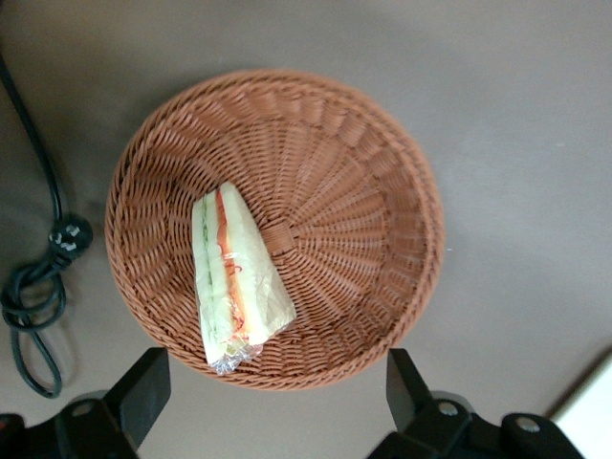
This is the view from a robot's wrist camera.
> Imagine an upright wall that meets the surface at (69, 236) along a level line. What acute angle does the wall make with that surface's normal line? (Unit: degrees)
28 deg
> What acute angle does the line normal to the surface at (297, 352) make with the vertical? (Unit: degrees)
64 deg
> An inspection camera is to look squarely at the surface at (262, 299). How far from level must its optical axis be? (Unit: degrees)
11 deg
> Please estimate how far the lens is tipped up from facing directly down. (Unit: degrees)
16 deg
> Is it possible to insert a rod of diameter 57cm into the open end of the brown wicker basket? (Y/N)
N
